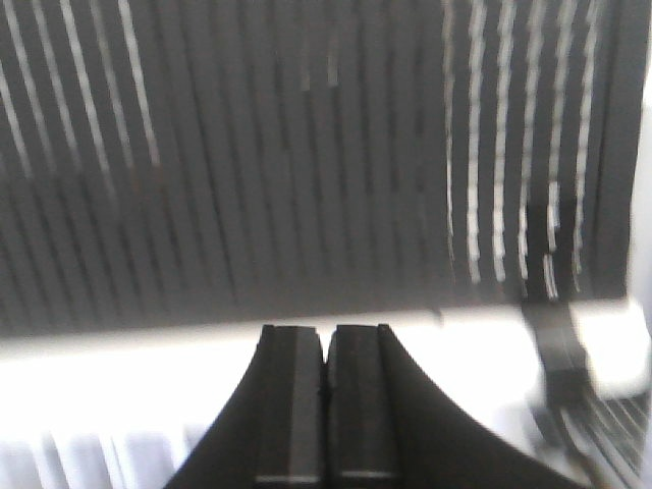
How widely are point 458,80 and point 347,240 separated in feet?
0.398

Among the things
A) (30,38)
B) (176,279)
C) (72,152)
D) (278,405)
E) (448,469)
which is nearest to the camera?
(448,469)

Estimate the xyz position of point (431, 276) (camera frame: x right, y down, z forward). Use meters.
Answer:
(0.073, 0.033, 0.345)

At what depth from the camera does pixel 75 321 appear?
14.43 inches

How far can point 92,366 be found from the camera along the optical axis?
35.0 centimetres

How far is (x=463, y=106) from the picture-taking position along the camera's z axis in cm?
30.2

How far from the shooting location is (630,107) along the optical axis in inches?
11.69

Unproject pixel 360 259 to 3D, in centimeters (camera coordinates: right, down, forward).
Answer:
(2.4, 2.1, 34.3)

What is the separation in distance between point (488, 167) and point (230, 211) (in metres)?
0.167

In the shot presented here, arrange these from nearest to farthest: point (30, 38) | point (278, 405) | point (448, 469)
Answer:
point (448, 469)
point (278, 405)
point (30, 38)

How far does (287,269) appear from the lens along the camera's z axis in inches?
13.70

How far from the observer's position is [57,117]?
312 millimetres

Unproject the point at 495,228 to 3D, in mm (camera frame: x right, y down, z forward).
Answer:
(111, 0, 330)

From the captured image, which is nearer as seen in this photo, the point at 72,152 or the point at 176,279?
the point at 72,152

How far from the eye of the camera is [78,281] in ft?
1.166

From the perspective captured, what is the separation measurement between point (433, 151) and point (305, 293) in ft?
0.429

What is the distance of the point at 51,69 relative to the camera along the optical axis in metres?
0.301

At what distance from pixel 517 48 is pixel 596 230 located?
0.127 meters

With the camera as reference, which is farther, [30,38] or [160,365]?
[160,365]

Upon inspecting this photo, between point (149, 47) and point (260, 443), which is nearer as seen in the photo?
point (260, 443)

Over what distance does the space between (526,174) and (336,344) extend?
0.822ft

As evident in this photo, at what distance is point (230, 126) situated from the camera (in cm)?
31.2

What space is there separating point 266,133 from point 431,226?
122mm
